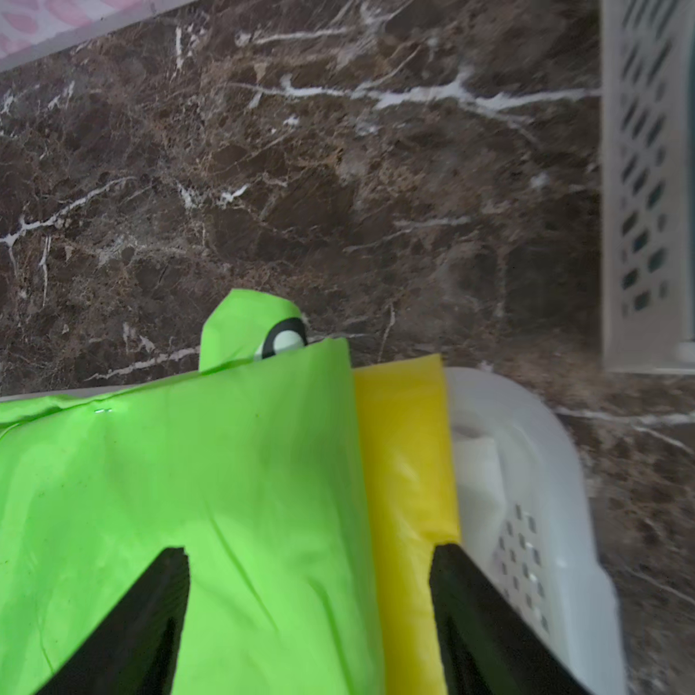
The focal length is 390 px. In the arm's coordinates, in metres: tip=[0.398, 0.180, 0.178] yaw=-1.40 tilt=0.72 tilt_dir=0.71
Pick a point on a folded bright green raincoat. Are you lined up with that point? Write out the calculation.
Folded bright green raincoat: pixel (174, 493)
Going straight down, the gripper lands at: (344, 536)
Offset right in the picture ≈ -0.064 m
Offset up in the picture ≈ 0.007 m
Picture right, in the arm's axes = (cos(yaw), sin(yaw)) = (cos(-1.40), sin(-1.40)) = (0.170, -0.985)
Picture up, in the arm's axes = (-sin(yaw), cos(yaw)) = (0.985, 0.170)
Move = offset right × picture right + offset up × picture up = -0.064 × (0.170, -0.985) + 0.007 × (0.985, 0.170) = (-0.004, 0.064) m
Goal = tip + move = (0.398, 0.180) + (-0.004, 0.064) = (0.394, 0.244) m
Length of the move = √((-0.004)² + 0.064²) = 0.064 m
Lined up (within 0.02 m)? 0.064 ≥ 0.02, so no
